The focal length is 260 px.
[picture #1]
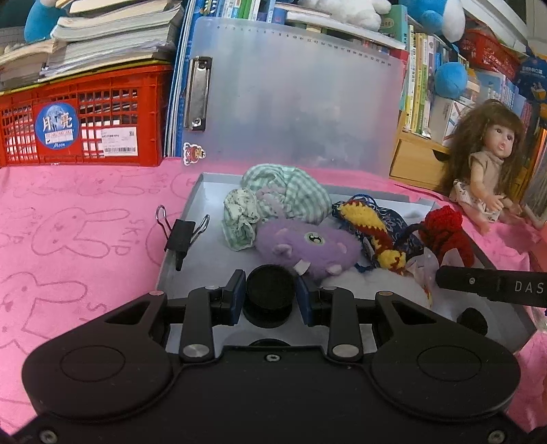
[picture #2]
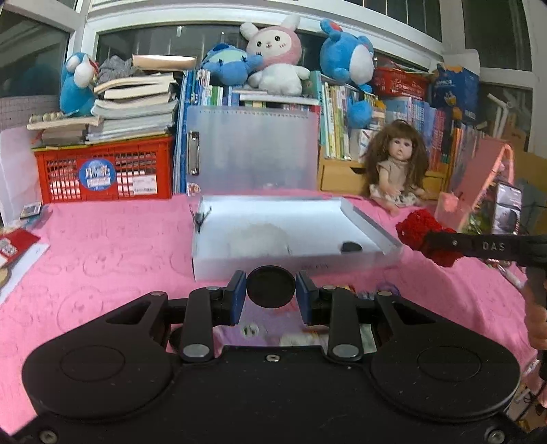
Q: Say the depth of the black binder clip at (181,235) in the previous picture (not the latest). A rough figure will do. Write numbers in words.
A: Seventeen centimetres.
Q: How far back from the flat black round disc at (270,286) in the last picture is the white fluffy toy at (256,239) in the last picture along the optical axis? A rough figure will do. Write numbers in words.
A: Twenty centimetres.
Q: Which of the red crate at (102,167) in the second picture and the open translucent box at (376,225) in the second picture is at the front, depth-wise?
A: The open translucent box.
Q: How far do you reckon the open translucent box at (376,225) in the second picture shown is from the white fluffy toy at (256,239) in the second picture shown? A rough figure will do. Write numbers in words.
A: Twenty-two centimetres.
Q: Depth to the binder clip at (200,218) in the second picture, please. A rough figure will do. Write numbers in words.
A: Thirty-nine centimetres.
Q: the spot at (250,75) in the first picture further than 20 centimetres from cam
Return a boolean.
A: True
